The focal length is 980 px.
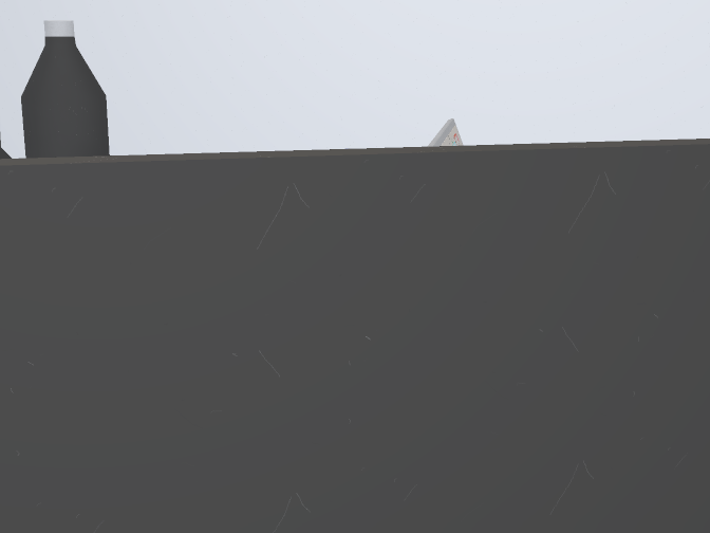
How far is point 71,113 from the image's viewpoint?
1.012 metres

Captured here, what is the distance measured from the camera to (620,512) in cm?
56.2

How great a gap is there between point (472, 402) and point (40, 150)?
2.184 feet

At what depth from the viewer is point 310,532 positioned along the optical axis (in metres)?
0.516

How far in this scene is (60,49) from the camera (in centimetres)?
101.8

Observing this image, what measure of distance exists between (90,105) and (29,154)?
0.086m

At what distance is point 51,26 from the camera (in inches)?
39.94

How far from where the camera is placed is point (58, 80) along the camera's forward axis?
3.314ft

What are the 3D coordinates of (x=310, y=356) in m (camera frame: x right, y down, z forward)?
(-0.023, 0.045, 0.490)

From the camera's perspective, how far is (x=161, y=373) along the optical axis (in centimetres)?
47.3

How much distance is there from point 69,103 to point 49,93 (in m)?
0.022

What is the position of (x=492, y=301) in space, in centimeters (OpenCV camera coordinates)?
(7.2, 1.8, 50.7)

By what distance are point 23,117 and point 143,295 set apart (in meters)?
0.644

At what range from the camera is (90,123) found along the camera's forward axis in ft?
3.370

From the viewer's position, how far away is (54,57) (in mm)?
1015

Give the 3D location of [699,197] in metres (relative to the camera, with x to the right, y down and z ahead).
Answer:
(0.184, -0.037, 0.521)
